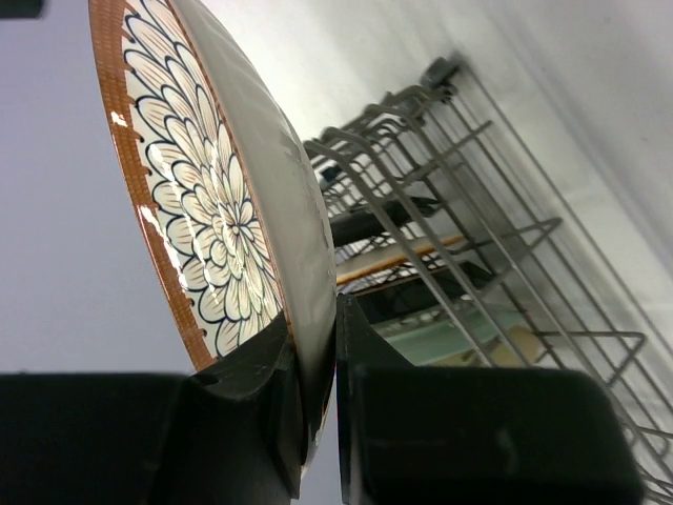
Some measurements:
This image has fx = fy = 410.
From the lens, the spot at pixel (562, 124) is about 28.4 cm away.
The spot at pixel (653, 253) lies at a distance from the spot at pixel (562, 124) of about 11.1 cm.
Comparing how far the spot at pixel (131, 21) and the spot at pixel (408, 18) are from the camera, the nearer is the spot at pixel (131, 21).
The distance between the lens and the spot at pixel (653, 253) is 28.6 cm.
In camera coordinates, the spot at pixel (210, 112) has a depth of 17.9 cm.
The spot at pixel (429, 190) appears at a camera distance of 40.5 cm.
